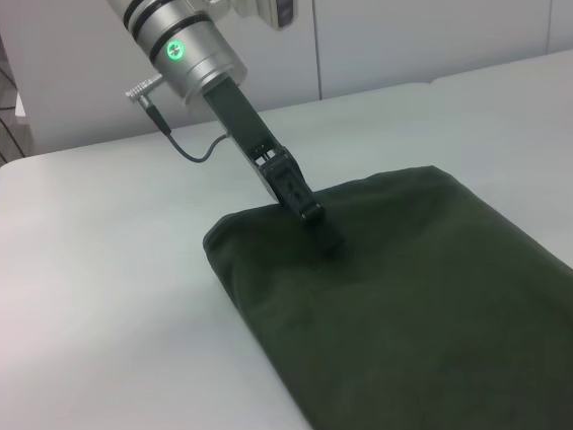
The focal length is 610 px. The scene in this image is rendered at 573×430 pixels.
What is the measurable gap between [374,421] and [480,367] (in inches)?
2.92

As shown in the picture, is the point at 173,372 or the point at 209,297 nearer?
the point at 173,372

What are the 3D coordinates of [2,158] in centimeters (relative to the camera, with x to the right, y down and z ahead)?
(-80.4, -15.9, 178.9)

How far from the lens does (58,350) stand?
43.8 centimetres

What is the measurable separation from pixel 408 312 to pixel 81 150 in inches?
20.81

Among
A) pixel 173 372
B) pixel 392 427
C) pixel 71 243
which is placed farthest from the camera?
pixel 71 243

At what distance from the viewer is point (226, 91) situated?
1.510 ft

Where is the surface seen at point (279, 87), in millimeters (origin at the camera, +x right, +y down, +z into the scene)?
(-10, -177, 860)

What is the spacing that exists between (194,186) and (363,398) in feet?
1.183

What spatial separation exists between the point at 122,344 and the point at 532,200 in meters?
0.366

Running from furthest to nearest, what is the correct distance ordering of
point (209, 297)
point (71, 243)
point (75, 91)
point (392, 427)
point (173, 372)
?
point (75, 91) > point (71, 243) > point (209, 297) > point (173, 372) > point (392, 427)

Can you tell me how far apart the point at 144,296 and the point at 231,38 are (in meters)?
0.443

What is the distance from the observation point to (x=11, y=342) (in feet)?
1.485

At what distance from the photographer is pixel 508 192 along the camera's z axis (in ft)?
1.847

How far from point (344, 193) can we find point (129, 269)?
0.212m

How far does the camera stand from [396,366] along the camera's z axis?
38.1 centimetres

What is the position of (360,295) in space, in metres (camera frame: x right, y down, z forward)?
(0.055, 0.060, 0.450)

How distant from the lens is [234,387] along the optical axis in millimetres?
385

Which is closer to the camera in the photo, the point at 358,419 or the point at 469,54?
the point at 358,419

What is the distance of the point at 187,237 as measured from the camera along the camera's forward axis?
56.3cm

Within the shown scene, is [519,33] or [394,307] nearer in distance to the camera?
[394,307]

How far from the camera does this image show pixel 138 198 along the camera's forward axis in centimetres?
65.1

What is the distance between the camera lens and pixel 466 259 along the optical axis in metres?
0.469
